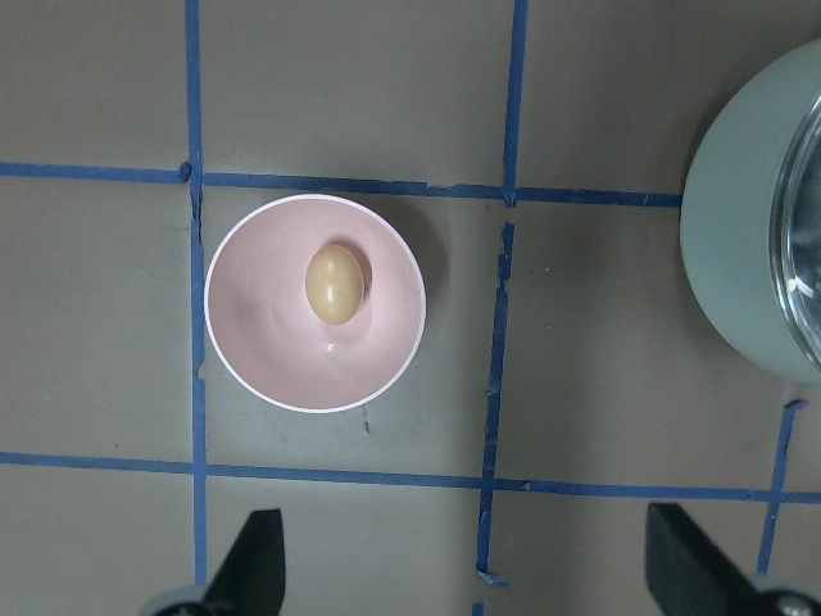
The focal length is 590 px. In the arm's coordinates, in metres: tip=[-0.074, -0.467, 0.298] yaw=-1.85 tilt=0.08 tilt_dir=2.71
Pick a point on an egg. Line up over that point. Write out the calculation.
Egg: at (335, 282)
Where the gripper would land: (434, 308)
Error right in the image ≈ -0.072 m
Error up in the image ≈ 0.027 m
Image right, in the arm's axes = (cos(yaw), sin(yaw)) = (cos(-1.85), sin(-1.85)) = (-0.276, -0.961)
Image up, in the arm's axes = (-sin(yaw), cos(yaw)) = (0.961, -0.276)
Move = error right * image right + error up * image up = -0.072 * (-0.276, -0.961) + 0.027 * (0.961, -0.276) = (0.046, 0.062) m
New position = tip + move = (-0.074, -0.467) + (0.046, 0.062) = (-0.028, -0.405) m
Distance to move = sqrt(0.046^2 + 0.062^2) = 0.077 m
Lined up already (within 0.02 m)? 0.077 >= 0.02, so no
